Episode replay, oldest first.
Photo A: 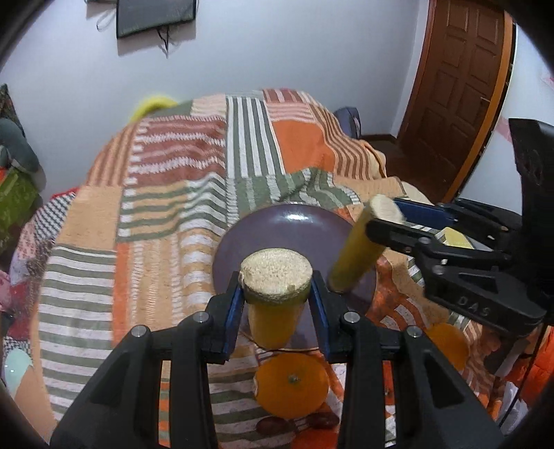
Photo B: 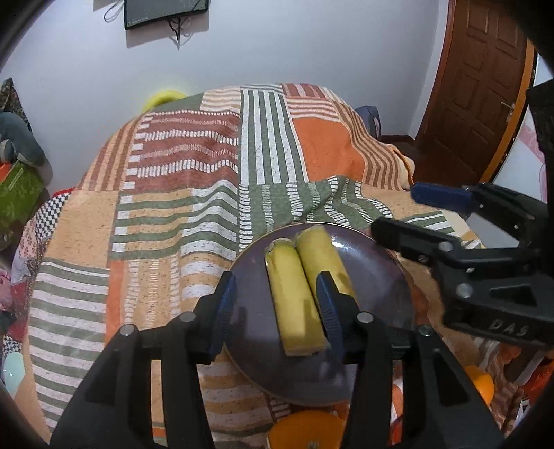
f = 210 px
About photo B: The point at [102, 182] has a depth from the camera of 25 cm.
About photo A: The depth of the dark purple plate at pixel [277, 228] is 28 cm.
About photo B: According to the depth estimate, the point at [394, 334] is 6 cm from the camera.
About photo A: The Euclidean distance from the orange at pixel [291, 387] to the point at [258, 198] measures 27 cm.
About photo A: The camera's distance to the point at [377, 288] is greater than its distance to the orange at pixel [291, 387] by 9 cm.
